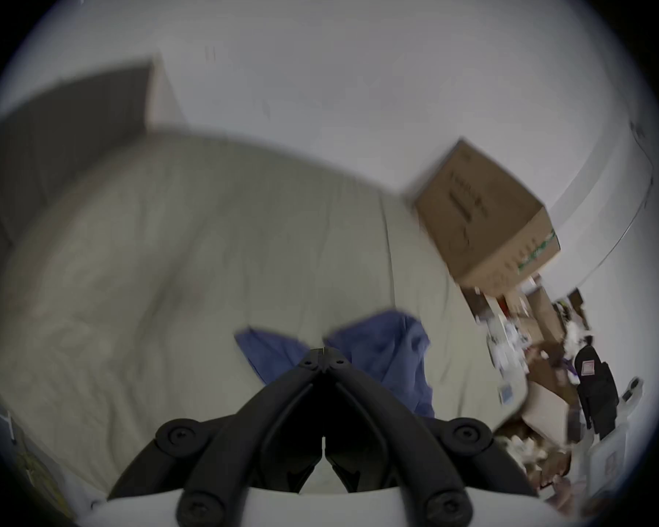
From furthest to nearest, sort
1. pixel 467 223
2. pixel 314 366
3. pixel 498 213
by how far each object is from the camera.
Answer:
pixel 467 223 > pixel 498 213 > pixel 314 366

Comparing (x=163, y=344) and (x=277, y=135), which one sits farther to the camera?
(x=277, y=135)

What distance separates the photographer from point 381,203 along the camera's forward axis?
815 mm

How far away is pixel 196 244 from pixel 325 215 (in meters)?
0.352

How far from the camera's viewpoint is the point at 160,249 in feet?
0.977

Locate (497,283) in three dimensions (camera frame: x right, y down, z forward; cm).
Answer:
(83.8, 9.7, 82.4)

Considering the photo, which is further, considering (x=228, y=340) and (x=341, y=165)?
(x=341, y=165)

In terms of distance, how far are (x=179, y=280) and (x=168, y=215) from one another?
16.5 cm

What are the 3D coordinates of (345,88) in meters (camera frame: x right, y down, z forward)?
(0.075, -0.733, 0.675)

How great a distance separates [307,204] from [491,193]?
735 millimetres

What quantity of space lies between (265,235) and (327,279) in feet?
0.540

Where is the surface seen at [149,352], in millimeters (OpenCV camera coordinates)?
(-256, 128, 206)

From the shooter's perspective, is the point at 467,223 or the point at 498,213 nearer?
the point at 498,213

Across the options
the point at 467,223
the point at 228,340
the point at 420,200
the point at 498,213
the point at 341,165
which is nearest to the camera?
the point at 228,340

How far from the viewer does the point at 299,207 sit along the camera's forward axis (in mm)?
547

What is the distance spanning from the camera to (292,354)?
31.0 cm

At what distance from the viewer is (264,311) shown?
0.336m

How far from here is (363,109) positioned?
0.755m

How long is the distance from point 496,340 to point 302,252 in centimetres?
80.7

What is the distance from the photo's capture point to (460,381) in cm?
45.7

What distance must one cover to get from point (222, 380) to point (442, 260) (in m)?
0.855

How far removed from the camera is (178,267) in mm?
300

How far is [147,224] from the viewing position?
307 millimetres
